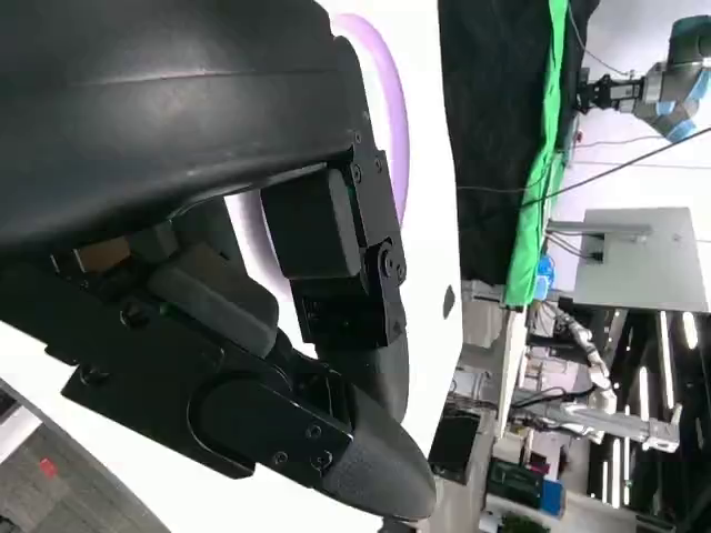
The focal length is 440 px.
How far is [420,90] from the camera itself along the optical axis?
1.576ft

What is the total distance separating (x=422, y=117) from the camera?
495 mm

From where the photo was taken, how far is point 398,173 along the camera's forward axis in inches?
16.74

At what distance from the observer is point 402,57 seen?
42.0cm

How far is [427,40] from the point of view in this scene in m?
0.475
